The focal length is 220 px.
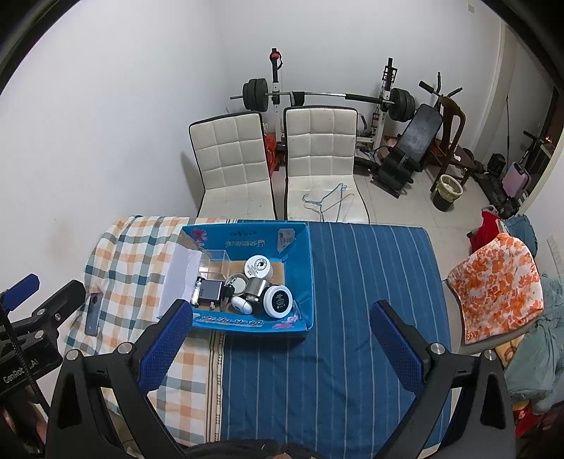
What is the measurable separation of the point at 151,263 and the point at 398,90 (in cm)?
207.9

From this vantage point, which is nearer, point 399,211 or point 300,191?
point 300,191

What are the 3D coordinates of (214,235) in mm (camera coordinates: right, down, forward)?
(-168, -10, 543)

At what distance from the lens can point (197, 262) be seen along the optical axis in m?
0.562

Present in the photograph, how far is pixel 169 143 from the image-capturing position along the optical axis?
39.87 inches

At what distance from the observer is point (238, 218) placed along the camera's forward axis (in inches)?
42.90

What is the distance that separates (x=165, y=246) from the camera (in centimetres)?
62.6

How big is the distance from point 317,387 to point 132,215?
950 mm

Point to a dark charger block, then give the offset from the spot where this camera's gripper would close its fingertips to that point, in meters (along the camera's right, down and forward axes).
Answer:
(209, 292), offset (-0.176, 0.094, 0.378)

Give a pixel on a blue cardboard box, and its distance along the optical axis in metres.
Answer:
(302, 261), 0.481 metres

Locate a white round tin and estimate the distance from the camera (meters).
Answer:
[258,266], 0.530 meters

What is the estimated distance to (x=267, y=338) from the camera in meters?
0.466

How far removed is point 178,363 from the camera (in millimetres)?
431

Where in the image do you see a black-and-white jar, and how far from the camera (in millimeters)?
(278, 300), 451 millimeters

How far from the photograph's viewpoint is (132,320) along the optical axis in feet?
1.614

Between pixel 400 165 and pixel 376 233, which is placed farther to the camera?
pixel 400 165

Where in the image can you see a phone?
(93, 314)

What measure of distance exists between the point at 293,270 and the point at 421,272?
381mm

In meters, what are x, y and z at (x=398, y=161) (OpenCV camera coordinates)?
(0.986, -0.650, 1.530)

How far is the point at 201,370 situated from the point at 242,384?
10.6 centimetres

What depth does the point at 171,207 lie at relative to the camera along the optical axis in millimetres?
1137

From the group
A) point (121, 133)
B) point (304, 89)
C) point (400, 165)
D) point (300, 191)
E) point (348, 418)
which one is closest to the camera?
point (348, 418)

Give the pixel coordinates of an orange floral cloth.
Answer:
(497,286)
